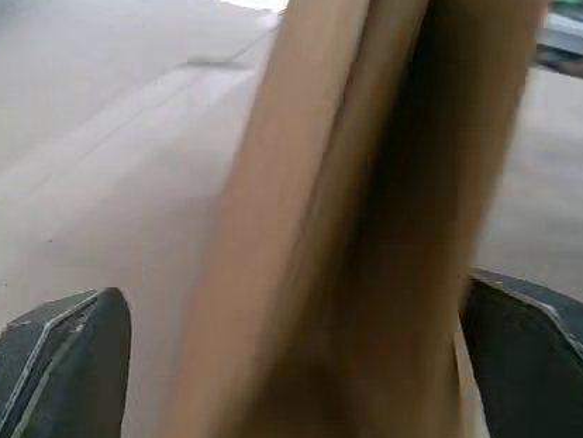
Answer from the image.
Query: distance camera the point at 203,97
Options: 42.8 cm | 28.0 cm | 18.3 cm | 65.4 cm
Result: 42.8 cm
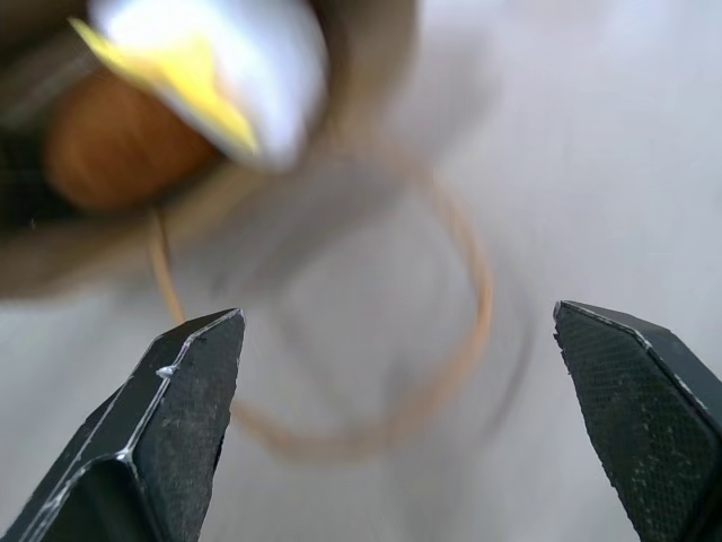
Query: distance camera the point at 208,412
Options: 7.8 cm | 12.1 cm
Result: 7.8 cm
